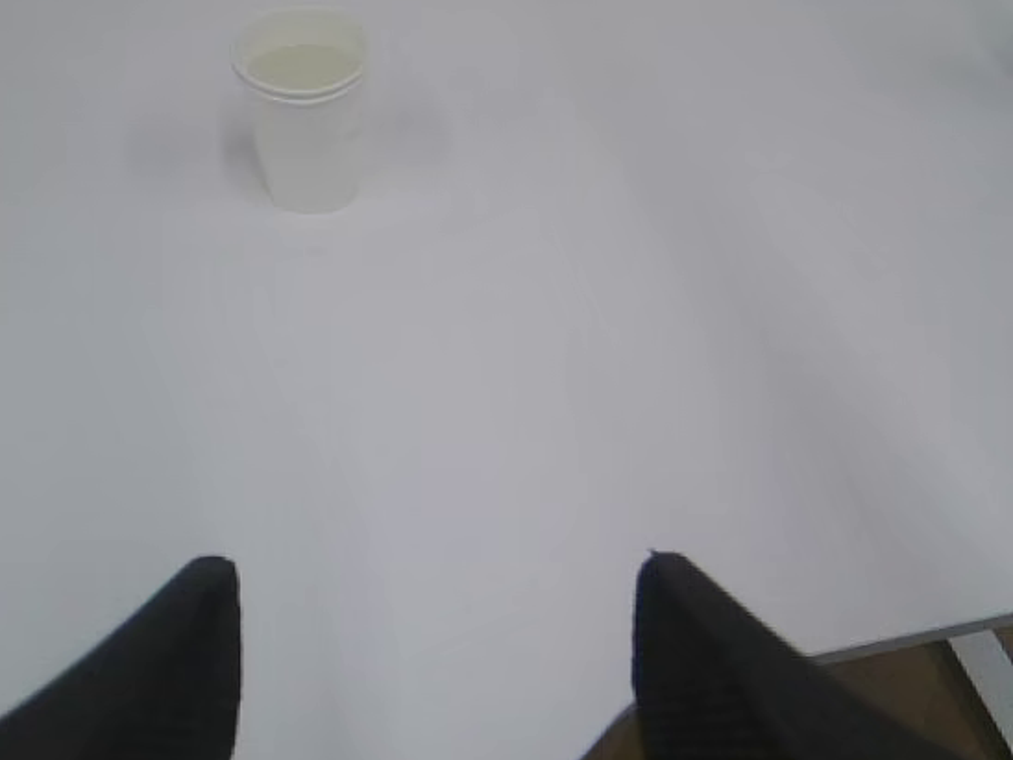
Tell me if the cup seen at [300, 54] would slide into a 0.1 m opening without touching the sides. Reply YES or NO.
YES
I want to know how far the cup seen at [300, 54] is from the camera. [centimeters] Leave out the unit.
48.0
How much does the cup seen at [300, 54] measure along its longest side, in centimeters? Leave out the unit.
10.4
